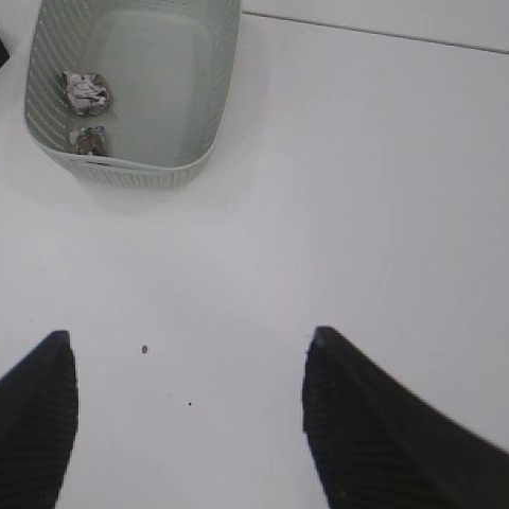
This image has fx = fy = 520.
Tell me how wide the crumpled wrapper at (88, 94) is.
3.8 centimeters
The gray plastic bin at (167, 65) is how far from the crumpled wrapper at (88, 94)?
8.8 centimeters
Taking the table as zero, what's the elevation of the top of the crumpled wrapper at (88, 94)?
3.9 centimeters
